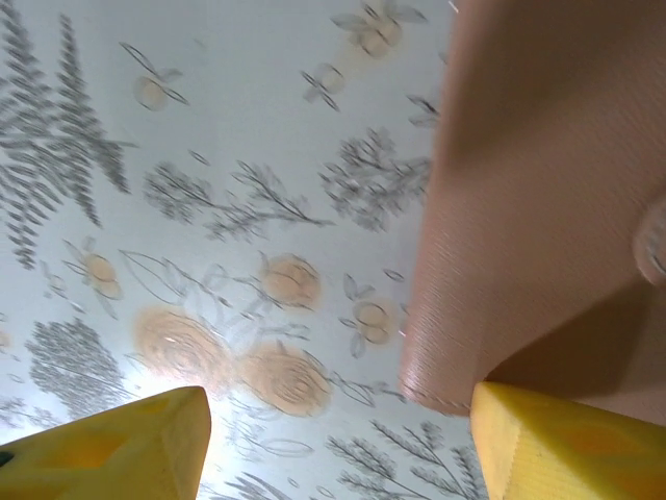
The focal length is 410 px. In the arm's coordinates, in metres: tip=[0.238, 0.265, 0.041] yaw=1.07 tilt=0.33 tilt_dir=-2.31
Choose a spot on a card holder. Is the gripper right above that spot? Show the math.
Card holder: at (541, 188)
Where the gripper would land: (372, 335)
Offset right in the image ~ 0.036 m
Offset up in the image ~ 0.049 m
Image right, in the arm's axes = (cos(yaw), sin(yaw)) = (cos(1.07), sin(1.07)) = (0.480, 0.877)
Image up, in the arm's axes = (-sin(yaw), cos(yaw)) = (-0.877, 0.480)
Move = offset right * image right + offset up * image up = 0.036 * (0.480, 0.877) + 0.049 * (-0.877, 0.480) = (-0.026, 0.055) m
Goal = tip + move = (0.238, 0.265) + (-0.026, 0.055) = (0.212, 0.320) m
Distance to move = sqrt((-0.026)**2 + 0.055**2) = 0.061 m
Lined up (within 0.02 m)? 0.061 >= 0.02, so no
